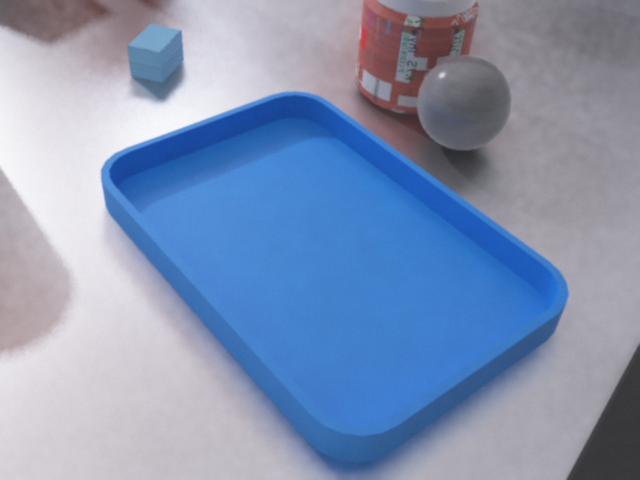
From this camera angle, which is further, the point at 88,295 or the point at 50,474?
the point at 88,295

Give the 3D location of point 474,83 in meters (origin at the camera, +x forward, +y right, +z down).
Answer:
(0.508, 0.104, -0.105)

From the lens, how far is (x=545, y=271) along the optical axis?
43.7cm

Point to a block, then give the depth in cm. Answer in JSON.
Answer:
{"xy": [155, 53], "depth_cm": 58.0}

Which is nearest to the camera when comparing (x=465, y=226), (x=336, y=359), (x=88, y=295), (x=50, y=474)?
(x=50, y=474)

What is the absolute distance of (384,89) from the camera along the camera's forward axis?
1.879 feet

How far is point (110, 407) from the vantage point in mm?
375

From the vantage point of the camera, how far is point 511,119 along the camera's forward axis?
23.22 inches

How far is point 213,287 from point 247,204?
7.7 centimetres

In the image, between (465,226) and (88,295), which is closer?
(88,295)

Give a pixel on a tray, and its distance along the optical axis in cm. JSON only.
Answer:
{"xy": [333, 268], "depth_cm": 45.2}

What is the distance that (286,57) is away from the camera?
0.639 metres

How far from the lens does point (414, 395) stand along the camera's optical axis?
388mm

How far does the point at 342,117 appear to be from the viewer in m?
0.537

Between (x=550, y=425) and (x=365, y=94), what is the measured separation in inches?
11.97

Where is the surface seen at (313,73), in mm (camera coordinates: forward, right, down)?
(623, -5, -137)

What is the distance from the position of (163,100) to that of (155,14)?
0.470 feet

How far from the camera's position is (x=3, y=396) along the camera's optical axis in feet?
1.235

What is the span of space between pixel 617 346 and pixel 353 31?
38.2cm
